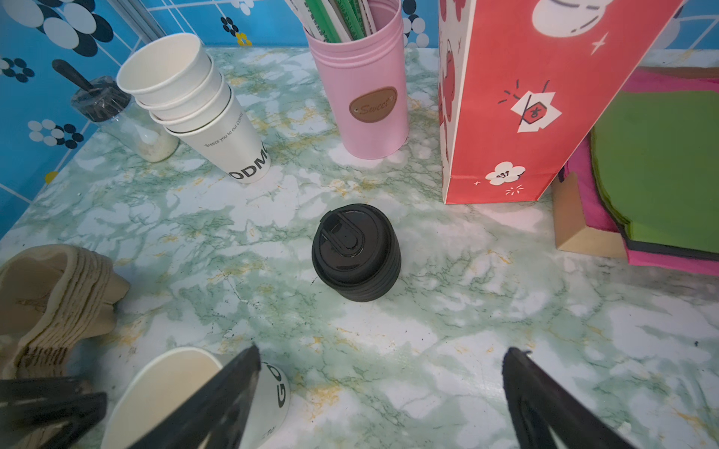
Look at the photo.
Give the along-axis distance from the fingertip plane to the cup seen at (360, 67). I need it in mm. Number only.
225
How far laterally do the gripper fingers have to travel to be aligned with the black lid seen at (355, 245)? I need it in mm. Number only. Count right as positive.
-20
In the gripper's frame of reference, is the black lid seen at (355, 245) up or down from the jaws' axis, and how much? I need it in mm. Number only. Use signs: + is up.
-47
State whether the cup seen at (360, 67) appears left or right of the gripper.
left
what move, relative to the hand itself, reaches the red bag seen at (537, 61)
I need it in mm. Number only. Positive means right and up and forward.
[106, 99, 128]
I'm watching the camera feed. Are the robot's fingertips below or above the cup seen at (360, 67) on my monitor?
below
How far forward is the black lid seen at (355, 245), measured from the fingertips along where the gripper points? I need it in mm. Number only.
148
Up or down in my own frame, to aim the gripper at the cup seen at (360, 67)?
up
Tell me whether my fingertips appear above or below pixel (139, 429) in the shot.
above
